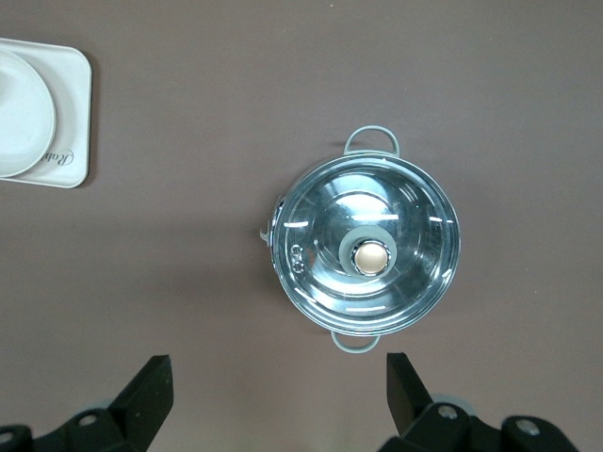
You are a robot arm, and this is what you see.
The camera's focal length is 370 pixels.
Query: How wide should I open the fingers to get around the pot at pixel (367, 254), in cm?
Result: 24.3 cm
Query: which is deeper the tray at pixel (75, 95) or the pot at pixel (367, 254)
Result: the tray
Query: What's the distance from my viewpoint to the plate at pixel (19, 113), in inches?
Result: 23.1 in
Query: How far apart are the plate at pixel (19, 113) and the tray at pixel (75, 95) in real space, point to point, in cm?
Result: 9.9 cm
